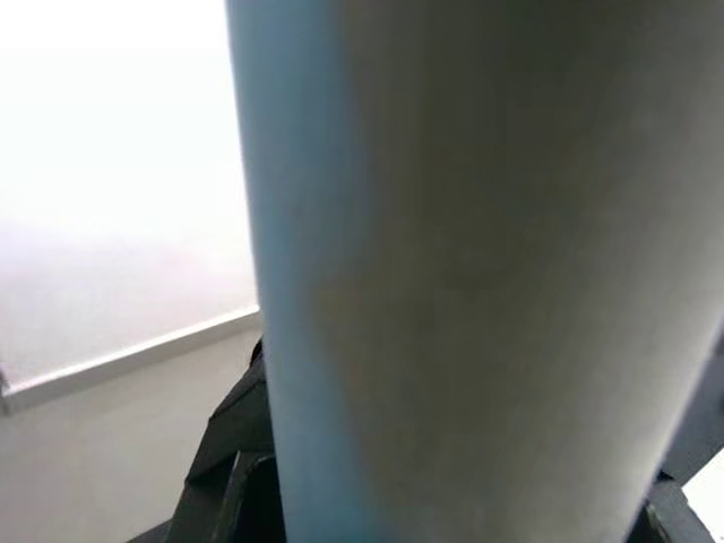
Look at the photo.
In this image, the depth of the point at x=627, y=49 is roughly 0.035 m.
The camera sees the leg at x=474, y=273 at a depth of 0.043 m.
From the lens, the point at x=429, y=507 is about 0.056 m away.
